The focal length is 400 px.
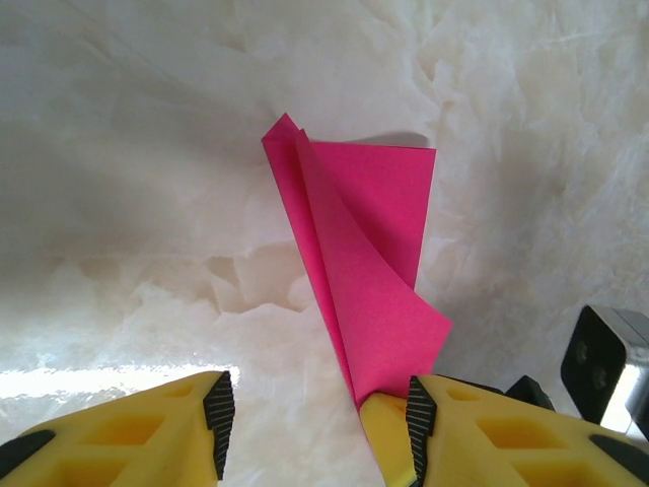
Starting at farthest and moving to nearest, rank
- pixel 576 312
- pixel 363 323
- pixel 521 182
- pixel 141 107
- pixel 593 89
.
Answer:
pixel 576 312 → pixel 593 89 → pixel 521 182 → pixel 363 323 → pixel 141 107

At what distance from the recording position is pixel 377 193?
16.5cm

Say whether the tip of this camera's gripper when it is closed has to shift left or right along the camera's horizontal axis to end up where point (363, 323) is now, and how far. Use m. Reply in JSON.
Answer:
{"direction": "right", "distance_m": 0.018}

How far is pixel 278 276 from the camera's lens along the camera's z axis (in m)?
0.15

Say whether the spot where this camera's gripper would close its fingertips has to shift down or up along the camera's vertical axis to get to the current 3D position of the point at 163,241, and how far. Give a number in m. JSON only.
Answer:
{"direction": "up", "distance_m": 0.036}

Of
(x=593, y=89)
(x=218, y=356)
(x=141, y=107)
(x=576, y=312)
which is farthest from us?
(x=576, y=312)

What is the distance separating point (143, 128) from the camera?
0.11 metres

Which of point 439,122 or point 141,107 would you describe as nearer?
point 141,107

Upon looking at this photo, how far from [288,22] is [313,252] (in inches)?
3.11

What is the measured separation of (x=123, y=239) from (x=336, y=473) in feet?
0.52

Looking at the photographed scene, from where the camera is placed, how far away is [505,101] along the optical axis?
0.661 feet

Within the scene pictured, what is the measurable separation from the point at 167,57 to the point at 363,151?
0.252 ft

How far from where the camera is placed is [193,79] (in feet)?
0.37

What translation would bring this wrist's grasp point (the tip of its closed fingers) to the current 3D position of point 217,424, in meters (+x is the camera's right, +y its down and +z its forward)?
(-0.022, 0.003, -0.012)

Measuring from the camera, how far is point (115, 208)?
11.1 centimetres

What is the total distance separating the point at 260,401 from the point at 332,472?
72 millimetres

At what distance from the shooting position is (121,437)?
0.234 feet

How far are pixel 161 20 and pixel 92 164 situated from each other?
0.04 m

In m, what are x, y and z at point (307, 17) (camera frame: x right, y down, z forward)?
(-0.003, -0.074, 0.128)

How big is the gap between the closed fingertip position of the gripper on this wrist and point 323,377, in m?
0.09

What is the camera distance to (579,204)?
0.28m

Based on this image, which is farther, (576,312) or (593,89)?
(576,312)

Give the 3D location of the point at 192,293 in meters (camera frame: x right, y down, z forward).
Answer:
(-0.041, 0.015, 0.131)

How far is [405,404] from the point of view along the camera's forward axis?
0.584 ft

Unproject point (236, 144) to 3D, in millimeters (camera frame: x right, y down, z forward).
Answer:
(-26, -32, 126)

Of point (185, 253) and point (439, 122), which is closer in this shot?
point (185, 253)

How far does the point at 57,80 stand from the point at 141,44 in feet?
0.07
